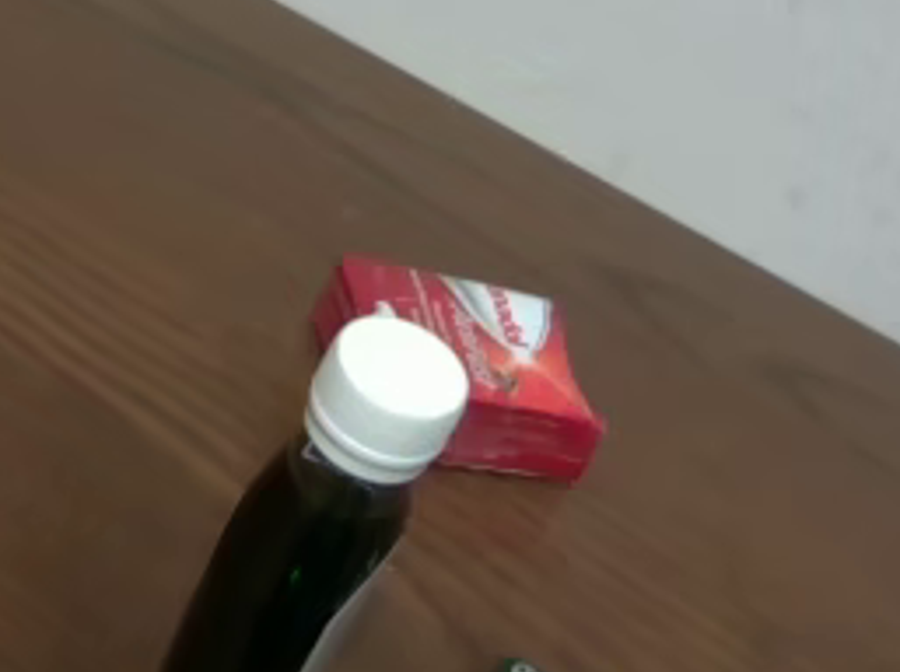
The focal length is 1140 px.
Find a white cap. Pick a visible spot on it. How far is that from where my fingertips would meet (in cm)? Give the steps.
Where the fingertips would meet: at (340, 629), depth ≈ 9.5 cm
White cap: at (386, 404), depth ≈ 21.7 cm
Forward = object depth - fingertip depth = 21.7 - 9.5 = 12.2 cm
Right of the fingertips ≈ 0.8 cm
Down from the fingertips ≈ 0.0 cm
Distance = √(forward² + right² + down²) = √(12.2² + 0.8² + 0.0²) = 12.2 cm
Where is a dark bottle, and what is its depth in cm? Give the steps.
Position in the image: (316, 526)
Edge pixels: (240, 500), (374, 577)
Size in the image = √((374 - 240)² + (577 - 500)²) = 155 px
Physical size ≈ 3.2 cm
Distance = focal length × physical size / size in the image = 1140 × 3.2 / 155 = 23.5 cm
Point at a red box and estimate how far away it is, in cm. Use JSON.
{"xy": [534, 428], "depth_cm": 37.6}
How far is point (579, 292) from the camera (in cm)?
51.9
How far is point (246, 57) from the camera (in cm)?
59.5
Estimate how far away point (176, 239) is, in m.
0.435
